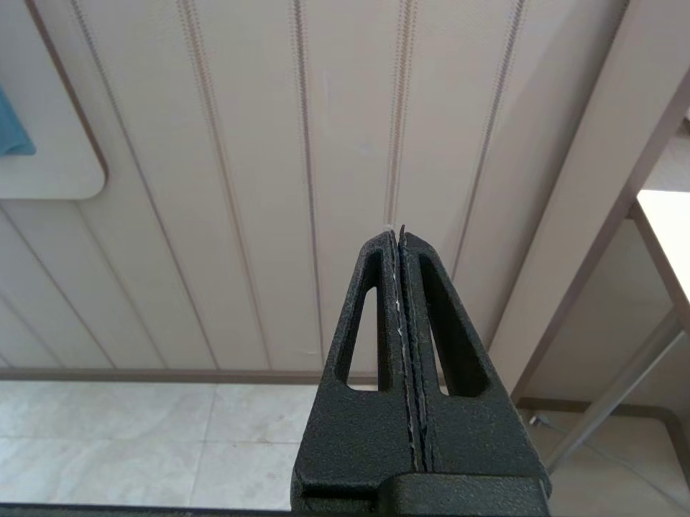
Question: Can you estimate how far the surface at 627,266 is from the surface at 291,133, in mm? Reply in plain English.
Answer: approx 552 millimeters

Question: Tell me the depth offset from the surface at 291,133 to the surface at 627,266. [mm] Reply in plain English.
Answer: It's 96 millimeters deeper.

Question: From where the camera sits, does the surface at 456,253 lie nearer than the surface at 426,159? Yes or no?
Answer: No.

